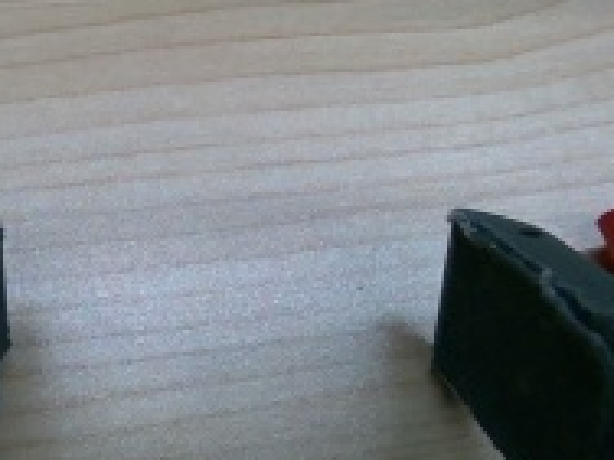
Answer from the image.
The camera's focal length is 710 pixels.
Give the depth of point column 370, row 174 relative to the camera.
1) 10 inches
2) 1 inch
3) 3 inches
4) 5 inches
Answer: 4) 5 inches
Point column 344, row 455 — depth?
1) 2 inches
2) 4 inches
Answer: 2) 4 inches
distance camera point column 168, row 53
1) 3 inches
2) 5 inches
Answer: 2) 5 inches
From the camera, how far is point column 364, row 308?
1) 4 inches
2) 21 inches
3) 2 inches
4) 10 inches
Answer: 1) 4 inches
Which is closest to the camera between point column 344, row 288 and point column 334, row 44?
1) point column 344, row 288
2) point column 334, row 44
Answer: 1) point column 344, row 288
